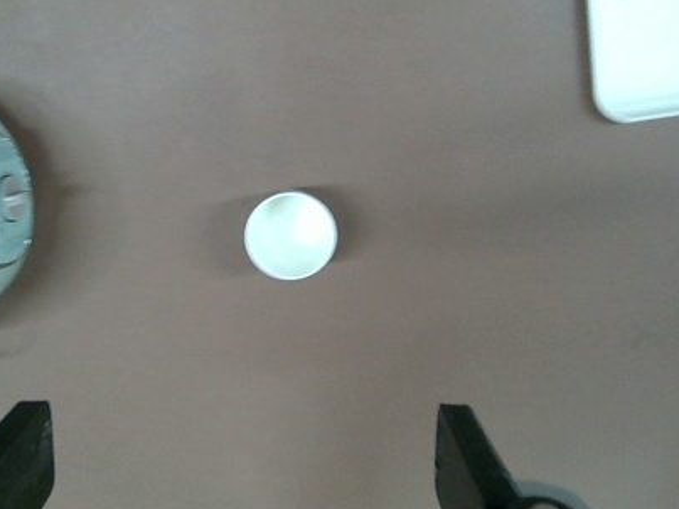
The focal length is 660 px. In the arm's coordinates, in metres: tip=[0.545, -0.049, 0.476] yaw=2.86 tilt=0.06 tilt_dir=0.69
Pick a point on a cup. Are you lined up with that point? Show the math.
Cup: pixel (292, 235)
Spot straight below the gripper: (287, 204)
Gap right in the picture: about 0.003 m
Gap up in the picture: about -0.027 m
Picture right, in the arm's axes = (cos(yaw), sin(yaw)) = (cos(2.86), sin(2.86)) = (-0.961, 0.278)
Picture up, in the arm's axes = (-sin(yaw), cos(yaw)) = (-0.278, -0.961)
Move = gap right * picture right + gap up * picture up = 0.003 * (-0.961, 0.278) + (-0.027) * (-0.278, -0.961) = (0.005, 0.027) m
Target = tip + move = (0.545, -0.049) + (0.005, 0.027) = (0.550, -0.022) m
Distance to move = sqrt(0.005^2 + 0.027^2) = 0.027 m
Lined up (within 0.02 m)? 0.027 >= 0.02, so no
